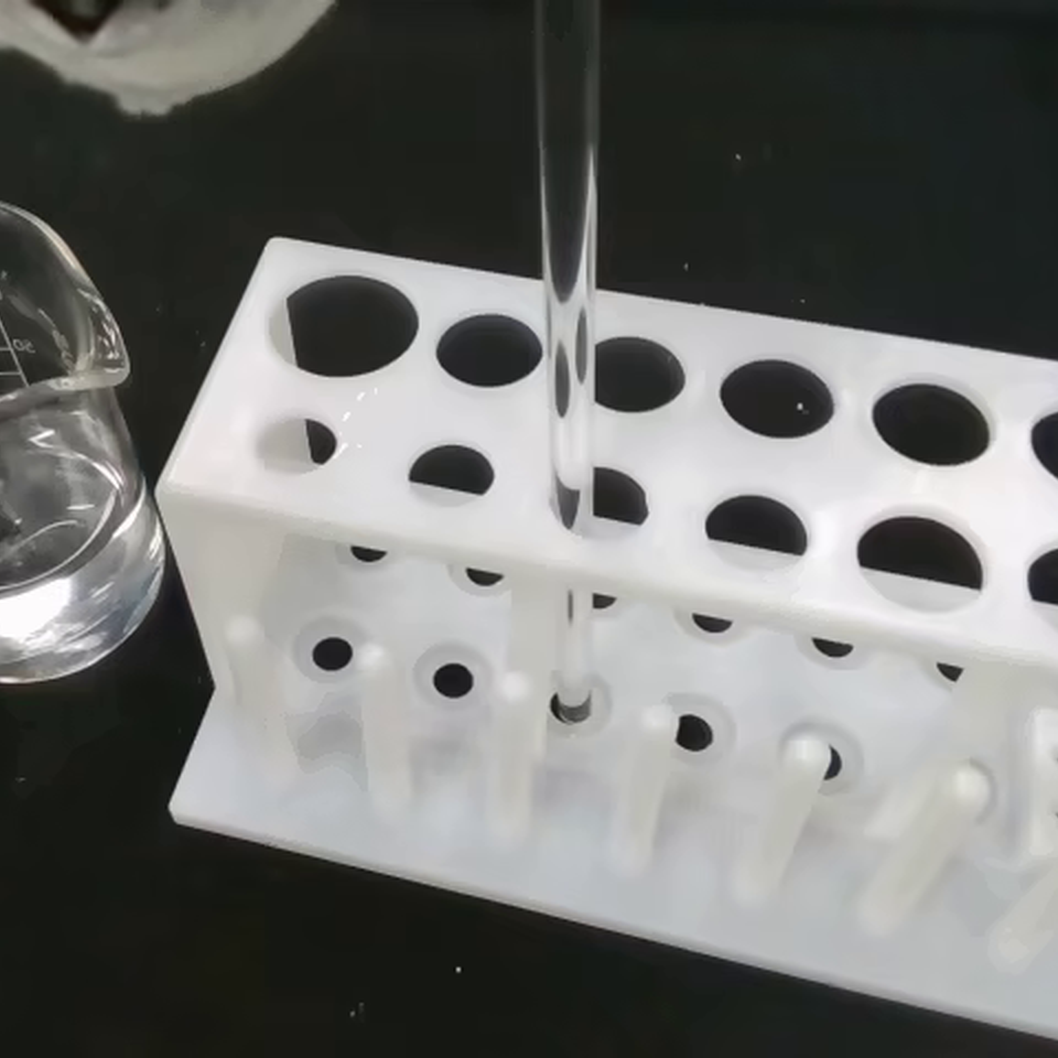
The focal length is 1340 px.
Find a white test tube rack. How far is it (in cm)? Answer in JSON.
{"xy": [671, 662], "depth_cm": 31.9}
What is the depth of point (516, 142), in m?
0.435
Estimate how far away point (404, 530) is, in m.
0.243
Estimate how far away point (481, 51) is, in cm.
46.2
